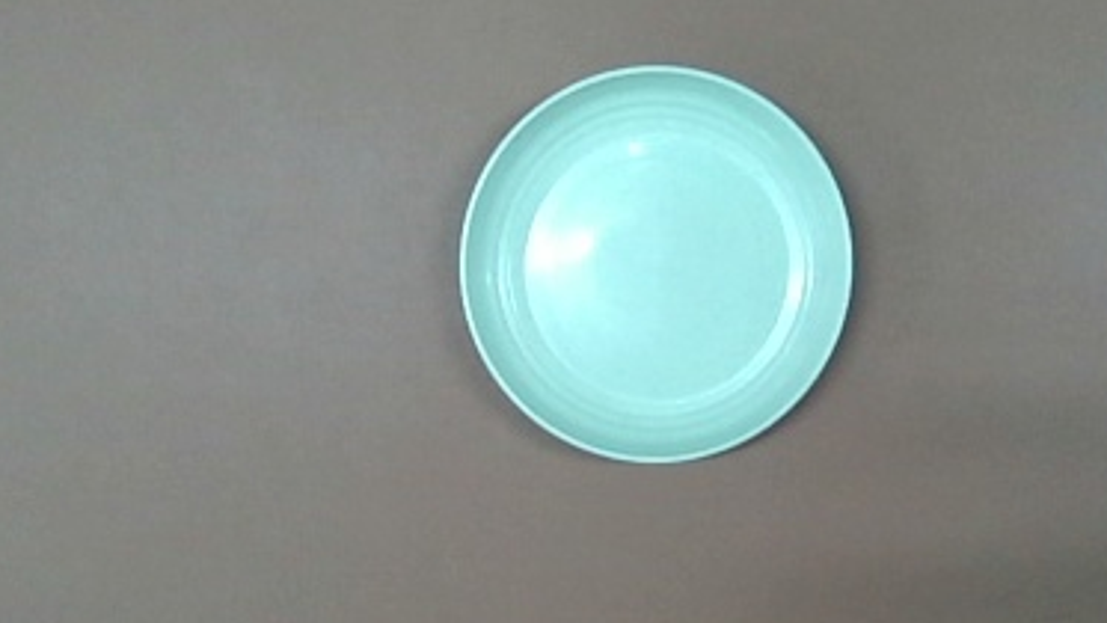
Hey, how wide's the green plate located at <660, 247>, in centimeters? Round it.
The breadth of the green plate located at <660, 247> is about 20 cm.

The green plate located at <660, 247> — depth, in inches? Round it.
The green plate located at <660, 247> is at a depth of 24 in.

